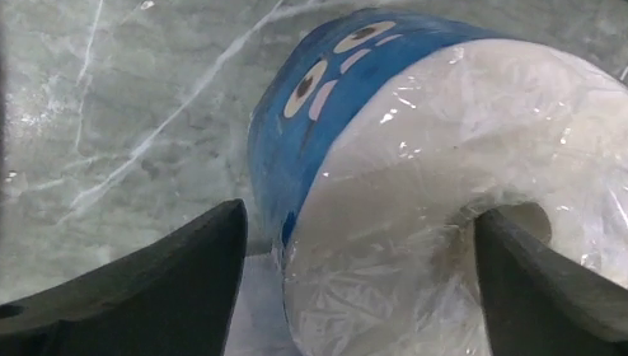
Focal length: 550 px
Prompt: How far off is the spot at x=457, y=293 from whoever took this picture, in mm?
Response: 141 mm

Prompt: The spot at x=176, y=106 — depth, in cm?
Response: 21.5 cm

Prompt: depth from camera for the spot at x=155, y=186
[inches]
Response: 8.9 in

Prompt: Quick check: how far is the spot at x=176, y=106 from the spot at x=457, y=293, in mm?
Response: 129 mm

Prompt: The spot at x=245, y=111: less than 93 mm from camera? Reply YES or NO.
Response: NO

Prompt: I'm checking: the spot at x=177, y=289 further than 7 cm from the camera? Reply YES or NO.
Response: YES

